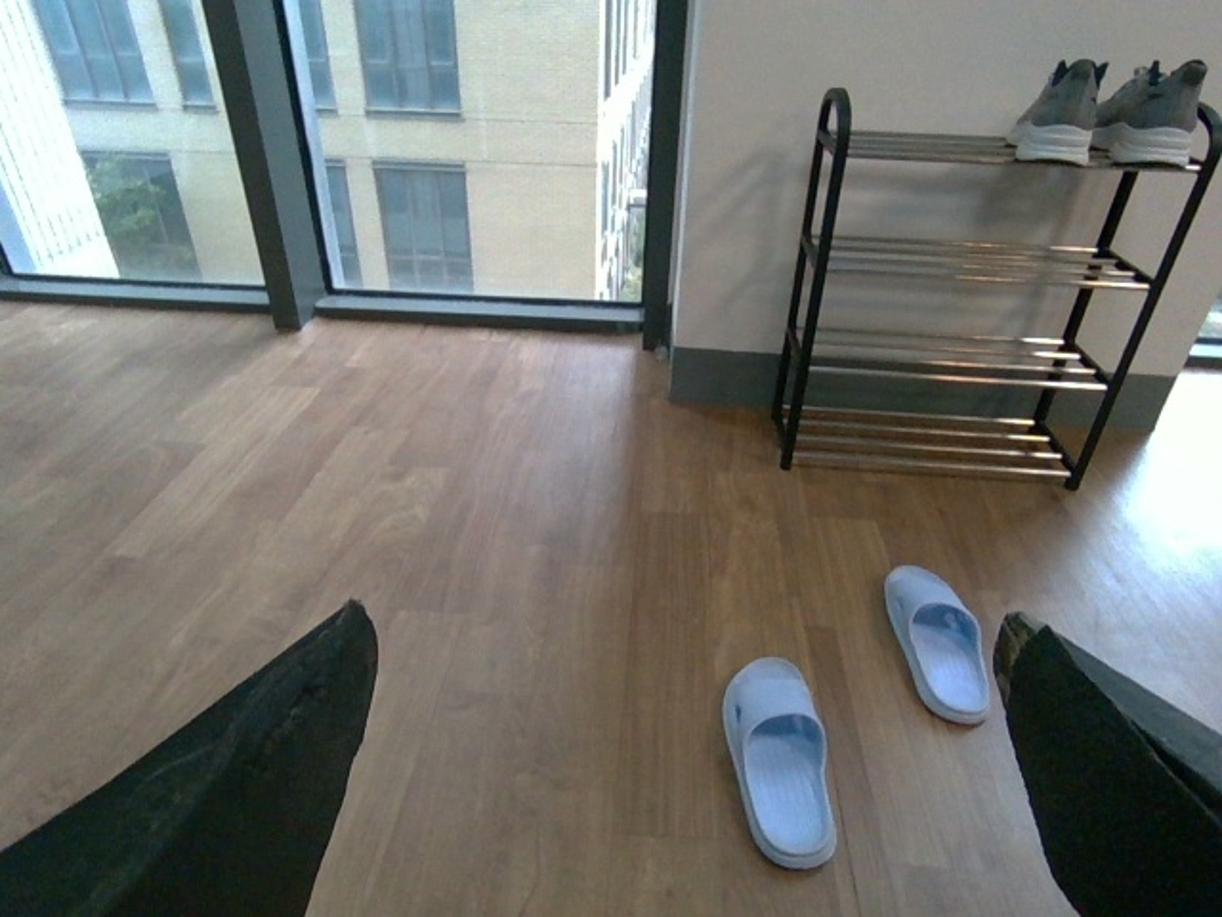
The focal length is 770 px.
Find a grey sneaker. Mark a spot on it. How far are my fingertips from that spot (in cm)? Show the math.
Where the fingertips would meet: pixel (677, 629), depth ≈ 10.2 cm
Grey sneaker: pixel (1054, 128), depth ≈ 91.6 cm
Forward = object depth − fingertip depth = 91.6 − 10.2 = 81.4 cm
Right of the fingertips ≈ 53.0 cm
Down from the fingertips ≈ -43.4 cm
Straight-line distance = √(forward² + right² + down²) = √(81.4² + 53.0² + (-43.4)²) = 106.4 cm
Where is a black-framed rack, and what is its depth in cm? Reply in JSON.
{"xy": [1012, 447], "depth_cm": 119.7}
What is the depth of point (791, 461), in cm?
115.4
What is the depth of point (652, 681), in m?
0.789
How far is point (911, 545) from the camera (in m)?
0.987
